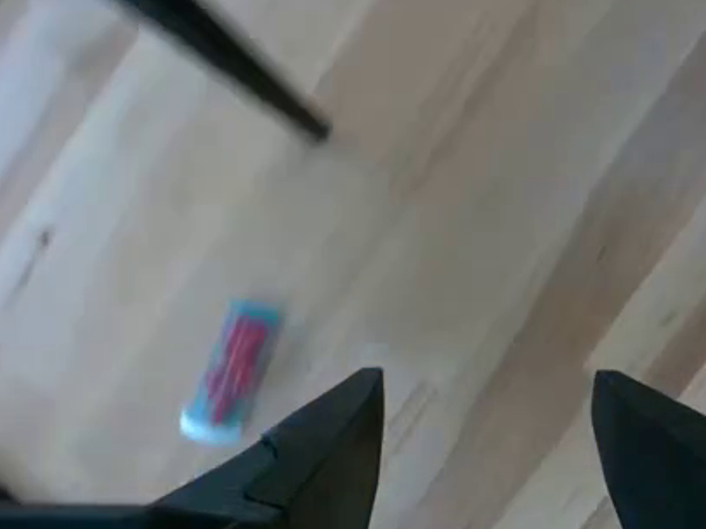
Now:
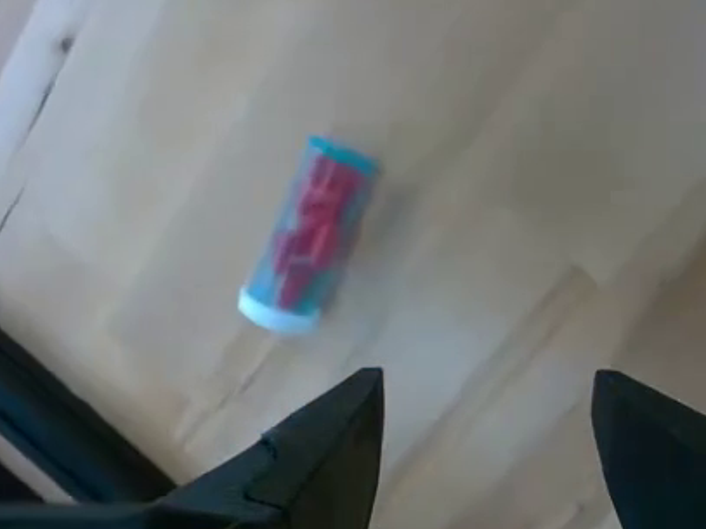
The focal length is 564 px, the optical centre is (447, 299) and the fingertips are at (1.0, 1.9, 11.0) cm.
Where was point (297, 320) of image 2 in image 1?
[225, 432]
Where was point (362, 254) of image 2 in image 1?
[272, 378]
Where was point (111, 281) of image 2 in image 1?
[73, 413]
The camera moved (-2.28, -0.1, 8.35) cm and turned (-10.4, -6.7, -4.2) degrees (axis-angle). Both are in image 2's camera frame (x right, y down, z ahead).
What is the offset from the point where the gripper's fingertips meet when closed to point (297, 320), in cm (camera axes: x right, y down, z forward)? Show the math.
Match in image 1: (225, 432)
Lens distortion: small, but the point shifts too little to triangulate reliably
Estimated depth ≈ 19.9 cm
Right of the camera = (x − centre x) × depth / focal length = (297 − 447) × 19.9 / 564 = -5.3 cm
Down from the camera = (y − centre y) × depth / focal length = (320 − 299) × 19.9 / 564 = 0.7 cm
Offset = (right, down, depth) − fingertips = (-5.3, 0.7, 19.9) − (1.0, 1.9, 11.0) = (-6.3, -1.2, 8.9) cm
If I closed now, would that point be between the fingertips? no
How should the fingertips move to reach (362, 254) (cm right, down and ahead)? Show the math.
Match in image 1: (272, 378)
Lens distortion: small, but the point shifts too little to triangulate reliably
Estimated depth ≈ 19.8 cm
Right of the camera = (x − centre x) × depth / focal length = (362 − 447) × 19.8 / 564 = -3.0 cm
Down from the camera = (y − centre y) × depth / focal length = (254 − 299) × 19.8 / 564 = -1.6 cm
Offset = (right, down, depth) − fingertips = (-3.0, -1.6, 19.8) − (1.0, 1.9, 11.0) = (-4.0, -3.5, 8.8) cm
If I closed now, would that point be between the fingertips? no
